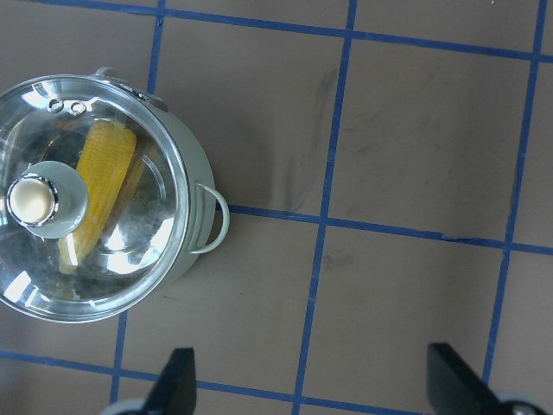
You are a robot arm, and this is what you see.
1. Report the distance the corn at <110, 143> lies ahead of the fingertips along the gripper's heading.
27.9cm
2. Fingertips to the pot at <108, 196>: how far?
35.1cm
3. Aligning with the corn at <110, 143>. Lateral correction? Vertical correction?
left: 19.4cm and up: 10.2cm
